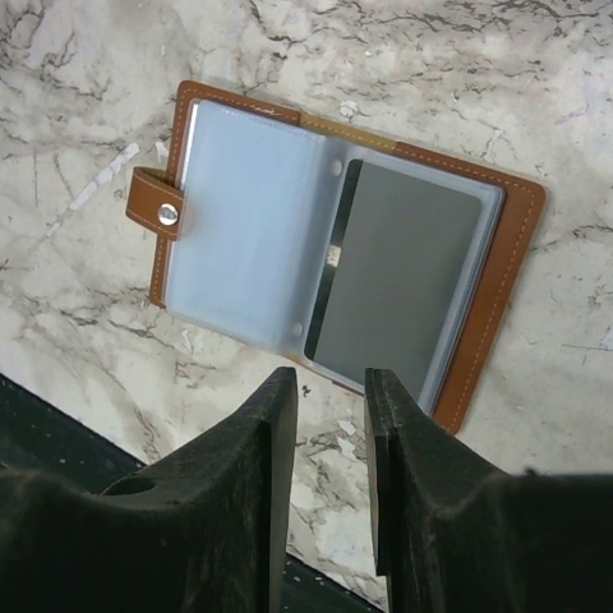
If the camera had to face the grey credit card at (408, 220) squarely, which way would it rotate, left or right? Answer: right
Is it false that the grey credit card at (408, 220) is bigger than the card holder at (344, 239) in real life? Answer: yes
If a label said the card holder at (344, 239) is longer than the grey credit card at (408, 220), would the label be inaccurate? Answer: no
